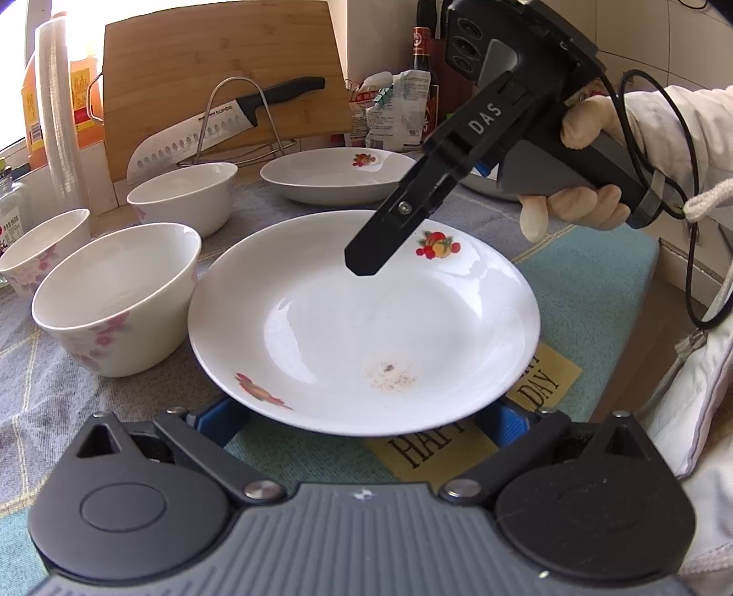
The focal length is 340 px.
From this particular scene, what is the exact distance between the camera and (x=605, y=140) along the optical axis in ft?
0.49

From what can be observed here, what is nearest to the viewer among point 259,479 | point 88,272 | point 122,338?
point 259,479

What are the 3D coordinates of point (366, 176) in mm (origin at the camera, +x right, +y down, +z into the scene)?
(4, -164, 404)

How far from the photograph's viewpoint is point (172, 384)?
0.15 m

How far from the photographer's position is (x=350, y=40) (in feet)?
1.59

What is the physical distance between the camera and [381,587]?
0.04m

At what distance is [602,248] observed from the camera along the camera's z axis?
287mm

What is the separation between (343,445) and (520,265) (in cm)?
19.9

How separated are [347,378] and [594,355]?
147 mm

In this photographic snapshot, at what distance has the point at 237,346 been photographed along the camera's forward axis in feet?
0.51

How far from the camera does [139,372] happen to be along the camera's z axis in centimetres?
14.7

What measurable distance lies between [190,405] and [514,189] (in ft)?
0.69

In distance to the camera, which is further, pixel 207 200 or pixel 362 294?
pixel 207 200

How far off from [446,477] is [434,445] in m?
0.01

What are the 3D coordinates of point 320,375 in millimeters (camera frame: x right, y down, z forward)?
(-20, 31, 159)

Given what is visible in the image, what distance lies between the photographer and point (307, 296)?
0.20 m

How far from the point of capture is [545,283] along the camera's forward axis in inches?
9.09

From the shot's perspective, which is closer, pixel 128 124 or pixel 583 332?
pixel 583 332

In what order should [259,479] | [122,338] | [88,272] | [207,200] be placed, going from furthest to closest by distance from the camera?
[207,200] > [88,272] > [122,338] > [259,479]

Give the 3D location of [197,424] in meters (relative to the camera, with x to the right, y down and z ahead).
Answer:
(-0.053, 0.037, 0.095)

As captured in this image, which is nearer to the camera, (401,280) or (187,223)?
(401,280)

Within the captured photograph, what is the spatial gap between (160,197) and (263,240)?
0.17 meters
